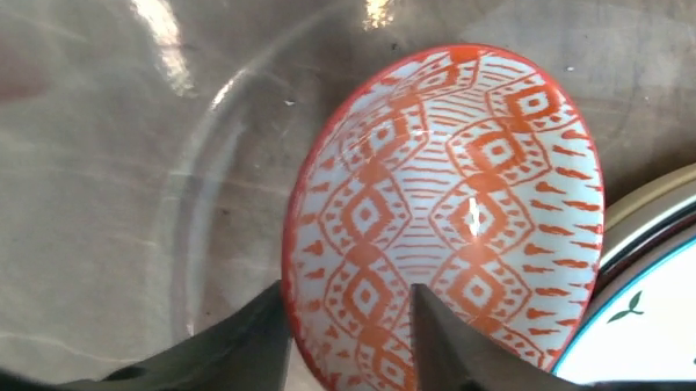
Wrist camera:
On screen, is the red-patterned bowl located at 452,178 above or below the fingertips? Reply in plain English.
In the photo, the red-patterned bowl located at 452,178 is above the fingertips.
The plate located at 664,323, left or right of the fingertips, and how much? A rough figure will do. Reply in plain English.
The TCP must translate sideways to align with the plate located at 664,323, by 5 inches to the right.
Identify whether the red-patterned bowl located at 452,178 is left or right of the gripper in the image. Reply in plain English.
With the gripper as reference, the red-patterned bowl located at 452,178 sits to the right.
